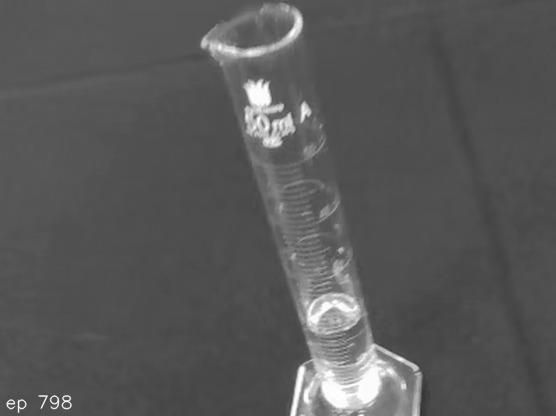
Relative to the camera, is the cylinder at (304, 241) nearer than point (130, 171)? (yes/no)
Yes.
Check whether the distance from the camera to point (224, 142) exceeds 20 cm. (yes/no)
Yes.
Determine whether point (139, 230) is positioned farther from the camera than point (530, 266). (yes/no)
Yes.
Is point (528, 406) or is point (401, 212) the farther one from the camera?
That would be point (401, 212).
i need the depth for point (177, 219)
It's roughly 50.1 cm from the lens.
